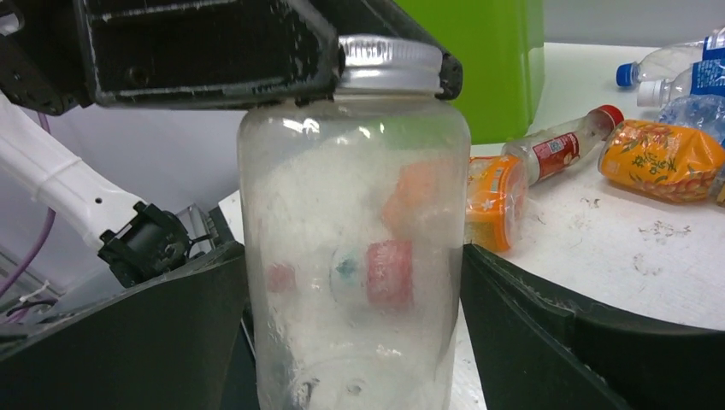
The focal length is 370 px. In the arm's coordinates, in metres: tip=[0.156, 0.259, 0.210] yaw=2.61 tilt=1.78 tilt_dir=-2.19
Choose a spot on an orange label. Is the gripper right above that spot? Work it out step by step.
Orange label: pixel (663, 158)
Going straight down, the gripper lands at: (352, 249)
Error right in the image ≈ 0.244 m
Error up in the image ≈ 0.191 m
Image right, in the arm's axes = (cos(yaw), sin(yaw)) = (cos(2.61), sin(2.61)) = (-0.862, 0.507)
Image up, in the arm's axes = (-sin(yaw), cos(yaw)) = (-0.507, -0.862)
Move = error right × image right + error up × image up = 0.244 × (-0.862, 0.507) + 0.191 × (-0.507, -0.862) = (-0.307, -0.041) m
Goal = tip + move = (0.156, 0.259) + (-0.307, -0.041) = (-0.151, 0.218) m
Distance to move = √((-0.307)² + (-0.041)²) = 0.310 m
Lined up (within 0.02 m)? 0.310 ≥ 0.02, so no
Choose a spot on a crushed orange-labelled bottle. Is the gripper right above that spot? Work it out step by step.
Crushed orange-labelled bottle: pixel (497, 172)
Going straight down, the gripper lands at: (352, 249)
Error right in the image ≈ 0.099 m
Error up in the image ≈ 0.216 m
Image right, in the arm's axes = (cos(yaw), sin(yaw)) = (cos(2.61), sin(2.61)) = (-0.862, 0.507)
Image up, in the arm's axes = (-sin(yaw), cos(yaw)) = (-0.507, -0.862)
Move = error right × image right + error up × image up = 0.099 × (-0.862, 0.507) + 0.216 × (-0.507, -0.862) = (-0.195, -0.136) m
Goal = tip + move = (0.156, 0.259) + (-0.195, -0.136) = (-0.039, 0.123) m
Distance to move = √((-0.195)² + (-0.136)²) = 0.238 m
Lined up (within 0.02 m)? 0.238 ≥ 0.02, so no
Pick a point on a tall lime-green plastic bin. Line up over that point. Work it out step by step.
Tall lime-green plastic bin: pixel (489, 30)
Going straight down, the gripper lands at: (352, 249)
Error right in the image ≈ 0.149 m
Error up in the image ≈ 0.360 m
Image right, in the arm's axes = (cos(yaw), sin(yaw)) = (cos(2.61), sin(2.61)) = (-0.862, 0.507)
Image up, in the arm's axes = (-sin(yaw), cos(yaw)) = (-0.507, -0.862)
Move = error right × image right + error up × image up = 0.149 × (-0.862, 0.507) + 0.360 × (-0.507, -0.862) = (-0.311, -0.235) m
Goal = tip + move = (0.156, 0.259) + (-0.311, -0.235) = (-0.155, 0.024) m
Distance to move = √((-0.311)² + (-0.235)²) = 0.390 m
Lined up before the move (within 0.02 m)? 0.390 ≥ 0.02, so no
